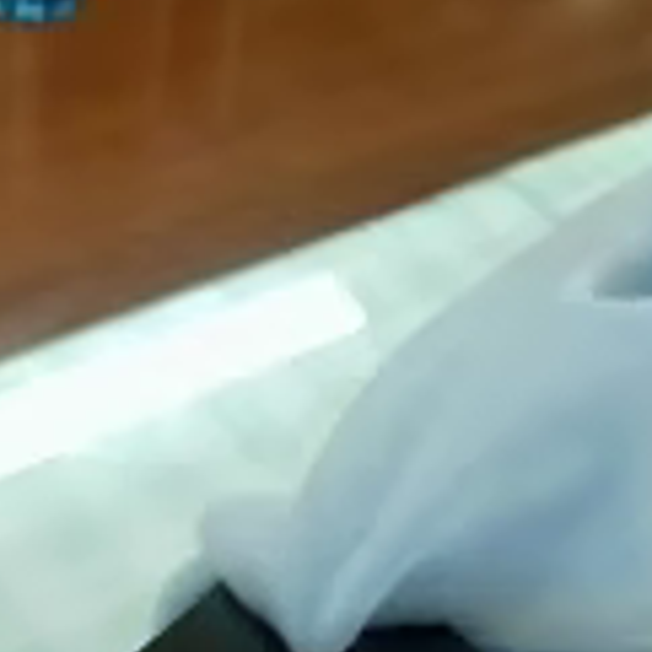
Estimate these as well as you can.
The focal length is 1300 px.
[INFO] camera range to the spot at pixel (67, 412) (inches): 34.7
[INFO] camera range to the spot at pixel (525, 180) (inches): 46.9
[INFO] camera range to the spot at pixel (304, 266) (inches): 40.9
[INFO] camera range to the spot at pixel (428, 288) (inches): 41.3
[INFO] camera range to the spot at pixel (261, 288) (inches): 39.7
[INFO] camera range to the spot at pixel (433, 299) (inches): 41.0
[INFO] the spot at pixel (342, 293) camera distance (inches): 40.3
